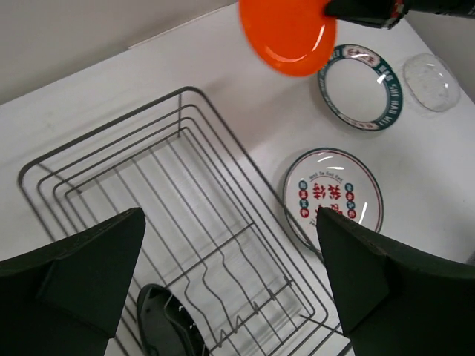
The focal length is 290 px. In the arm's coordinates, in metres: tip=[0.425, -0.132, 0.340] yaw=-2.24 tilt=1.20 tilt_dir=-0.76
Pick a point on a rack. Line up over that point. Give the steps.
Rack: at (220, 246)
Spot straight below the gripper: (189, 253)
Offset right in the picture ~ 0.046 m
Offset up in the picture ~ 0.011 m
Picture right, in the arm's axes = (cos(yaw), sin(yaw)) = (cos(-2.24), sin(-2.24)) = (-0.620, -0.784)
Picture up, in the arm's axes = (-sin(yaw), cos(yaw)) = (0.784, -0.620)
Move = offset right * picture right + offset up * picture up = 0.046 * (-0.620, -0.784) + 0.011 * (0.784, -0.620) = (-0.020, -0.043) m
New position = tip + move = (0.425, -0.132) + (-0.020, -0.043) = (0.405, -0.175) m
Length of the move = sqrt((-0.020)**2 + (-0.043)**2) = 0.047 m
Lined up before moving (within 0.02 m)? 0.047 >= 0.02, so no
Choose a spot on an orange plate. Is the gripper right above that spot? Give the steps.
Orange plate: at (289, 33)
Spot straight below the gripper: (189, 253)
Offset right in the picture ~ 0.099 m
Offset up in the picture ~ 0.255 m
Picture right, in the arm's axes = (cos(yaw), sin(yaw)) = (cos(-2.24), sin(-2.24)) = (-0.620, -0.784)
Picture up, in the arm's axes = (-sin(yaw), cos(yaw)) = (0.784, -0.620)
Move = offset right * picture right + offset up * picture up = 0.099 * (-0.620, -0.784) + 0.255 * (0.784, -0.620) = (0.139, -0.236) m
New position = tip + move = (0.425, -0.132) + (0.139, -0.236) = (0.564, -0.368) m
Length of the move = sqrt(0.139**2 + (-0.236)**2) = 0.274 m
Lined up (within 0.02 m)? 0.274 >= 0.02, so no
